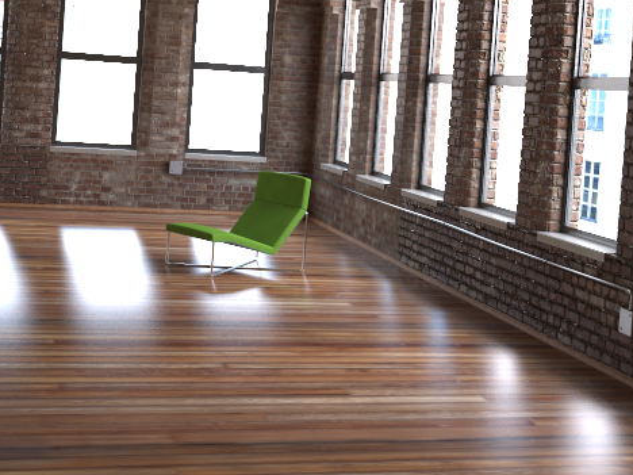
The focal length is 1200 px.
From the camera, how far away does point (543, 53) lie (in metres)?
8.00

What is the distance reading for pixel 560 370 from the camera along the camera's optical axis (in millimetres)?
7042

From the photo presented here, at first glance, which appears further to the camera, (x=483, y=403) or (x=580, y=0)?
(x=580, y=0)

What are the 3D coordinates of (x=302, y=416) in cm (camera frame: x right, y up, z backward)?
(-6, -83, -575)

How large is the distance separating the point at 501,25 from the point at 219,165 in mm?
5448

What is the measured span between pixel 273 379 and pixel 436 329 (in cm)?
190

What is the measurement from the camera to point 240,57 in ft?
45.9

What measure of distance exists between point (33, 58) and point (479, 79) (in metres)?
5.95

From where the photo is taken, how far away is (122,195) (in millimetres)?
13702

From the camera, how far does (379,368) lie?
22.3ft

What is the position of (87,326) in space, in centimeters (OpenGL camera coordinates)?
(-138, -53, -744)

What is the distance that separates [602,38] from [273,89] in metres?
6.86

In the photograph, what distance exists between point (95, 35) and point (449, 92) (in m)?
5.07

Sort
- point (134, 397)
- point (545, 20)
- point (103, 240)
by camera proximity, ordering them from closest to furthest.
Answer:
point (134, 397) < point (545, 20) < point (103, 240)

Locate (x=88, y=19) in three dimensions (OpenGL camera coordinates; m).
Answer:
(-2.57, 2.46, -13.51)

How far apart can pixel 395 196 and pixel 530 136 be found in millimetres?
2979

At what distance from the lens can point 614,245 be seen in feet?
24.0

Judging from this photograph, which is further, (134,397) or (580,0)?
(580,0)

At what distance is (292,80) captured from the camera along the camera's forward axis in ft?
45.9

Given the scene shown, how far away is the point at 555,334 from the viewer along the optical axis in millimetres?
7722

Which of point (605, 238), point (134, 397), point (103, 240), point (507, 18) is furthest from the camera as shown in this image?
point (103, 240)

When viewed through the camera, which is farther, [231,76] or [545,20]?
[231,76]

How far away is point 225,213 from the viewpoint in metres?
14.0
